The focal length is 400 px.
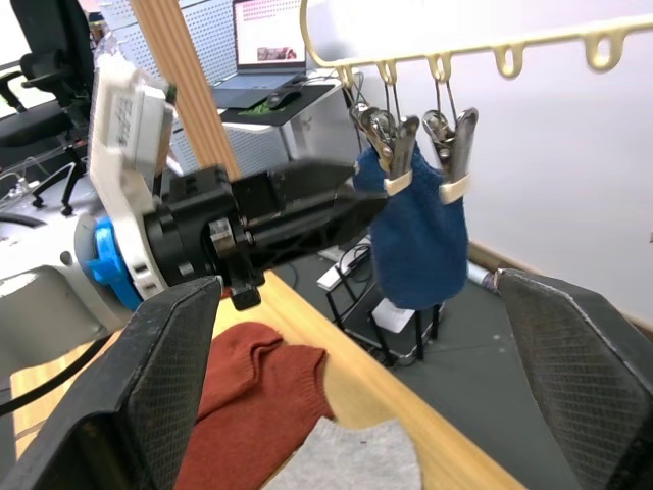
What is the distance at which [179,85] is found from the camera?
0.452 meters

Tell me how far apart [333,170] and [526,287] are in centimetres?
14.3

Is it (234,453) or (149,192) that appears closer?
(149,192)

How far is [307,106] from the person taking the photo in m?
1.050

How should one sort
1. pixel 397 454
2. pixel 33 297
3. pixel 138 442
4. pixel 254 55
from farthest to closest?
pixel 254 55 > pixel 397 454 > pixel 33 297 > pixel 138 442

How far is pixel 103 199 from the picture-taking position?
0.581 ft

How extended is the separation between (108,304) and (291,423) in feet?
0.652

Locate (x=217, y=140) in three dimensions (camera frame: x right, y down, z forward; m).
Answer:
(-0.138, -0.129, 0.504)

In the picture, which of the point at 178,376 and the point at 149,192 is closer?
the point at 178,376

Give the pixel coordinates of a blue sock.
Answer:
[413, 240]

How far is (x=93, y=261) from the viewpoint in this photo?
18.0 cm

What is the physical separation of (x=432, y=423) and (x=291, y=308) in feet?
0.610

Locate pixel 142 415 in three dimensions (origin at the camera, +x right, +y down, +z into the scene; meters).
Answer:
(-0.029, 0.027, 0.062)

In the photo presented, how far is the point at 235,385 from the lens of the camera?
35.7 centimetres

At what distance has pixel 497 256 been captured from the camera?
1255 mm

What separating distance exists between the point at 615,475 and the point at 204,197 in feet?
0.546

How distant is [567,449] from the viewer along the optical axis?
77 mm

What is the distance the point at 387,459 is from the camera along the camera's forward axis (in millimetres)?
295
